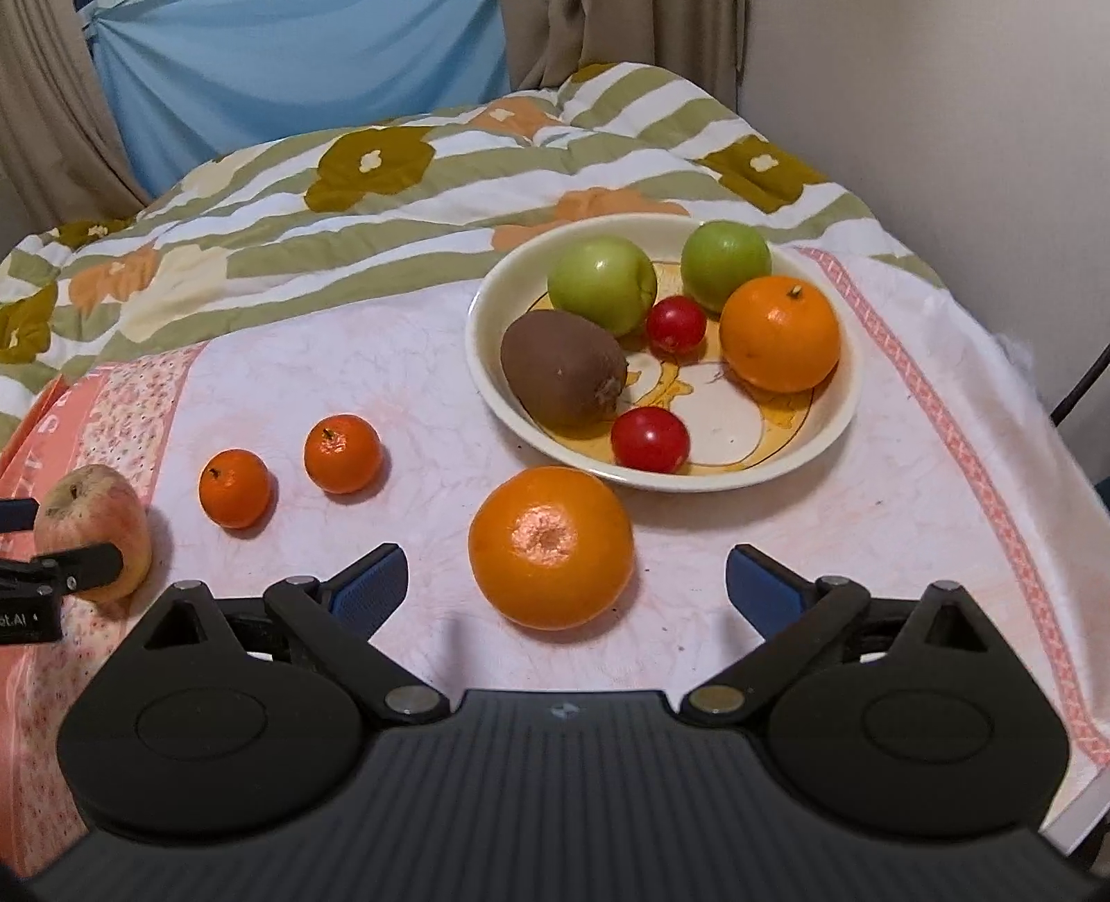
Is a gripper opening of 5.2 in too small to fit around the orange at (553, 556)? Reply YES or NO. NO.
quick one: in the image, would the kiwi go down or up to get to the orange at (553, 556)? Down.
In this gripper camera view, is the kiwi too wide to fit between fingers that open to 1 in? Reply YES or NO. YES.
